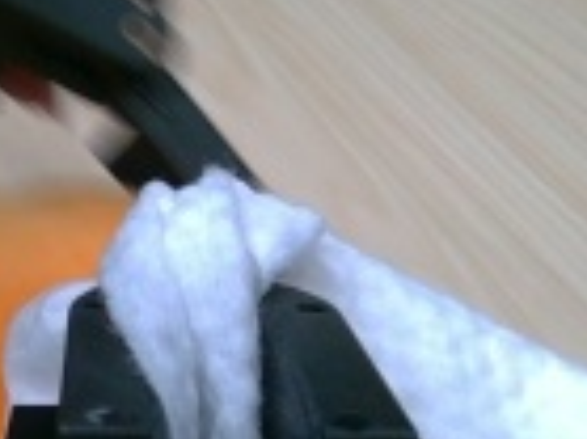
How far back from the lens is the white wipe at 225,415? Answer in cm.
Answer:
It's about 9 cm away.
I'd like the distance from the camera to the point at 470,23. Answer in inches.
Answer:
Depth: 16 in.
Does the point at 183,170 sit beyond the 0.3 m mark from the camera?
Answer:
No.
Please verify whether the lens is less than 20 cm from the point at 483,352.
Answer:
Yes.
